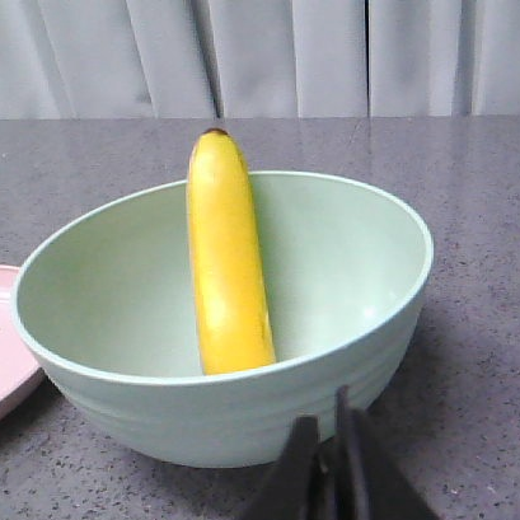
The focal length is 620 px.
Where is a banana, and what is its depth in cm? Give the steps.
Location: (228, 261)
Endpoints: (189, 255), (260, 246)
Apparent size = sqrt((260 - 189)^2 + (255 - 246)^2) = 72 px
Real size: about 3.9 cm
Depth = focal length * real size / apparent size = 620 * 3.9 / 72 = 33.6 cm
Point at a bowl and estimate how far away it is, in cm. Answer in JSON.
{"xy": [337, 370], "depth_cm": 24.1}
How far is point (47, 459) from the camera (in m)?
0.328
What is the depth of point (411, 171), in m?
0.632
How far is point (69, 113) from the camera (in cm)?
85.4
